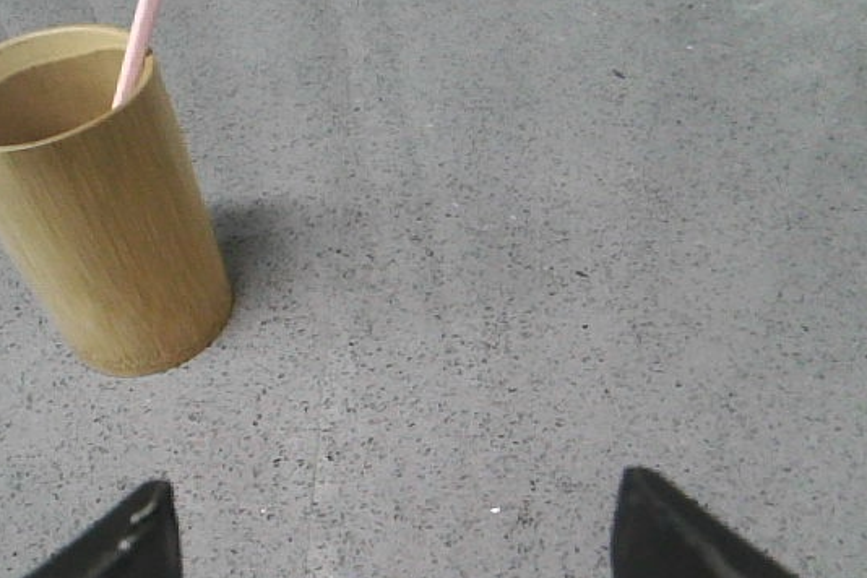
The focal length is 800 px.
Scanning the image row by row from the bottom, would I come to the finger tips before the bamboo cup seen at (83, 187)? yes
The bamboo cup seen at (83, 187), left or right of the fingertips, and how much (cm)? 11.3 cm left
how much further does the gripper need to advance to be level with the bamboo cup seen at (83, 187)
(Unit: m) ~0.179 m
